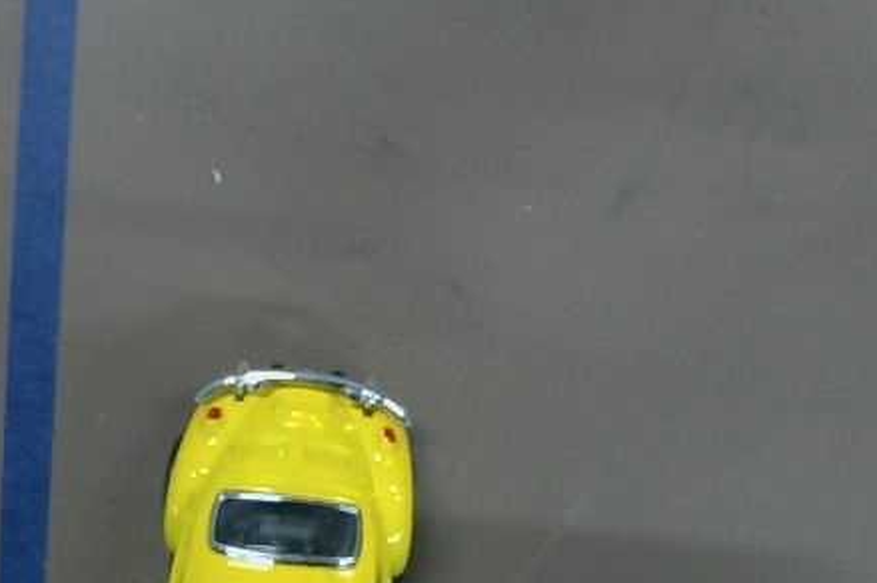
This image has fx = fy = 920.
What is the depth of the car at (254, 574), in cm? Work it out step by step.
Actual size ≈ 4.2 cm
Edges: (170, 574), (400, 574)
Apparent size = 400 - 170 = 230 px
Depth = focal length × actual size / apparent size = 920 × 4.2 / 230 = 16.8 cm
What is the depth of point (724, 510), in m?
0.192
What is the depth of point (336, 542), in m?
0.158
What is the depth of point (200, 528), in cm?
15.9
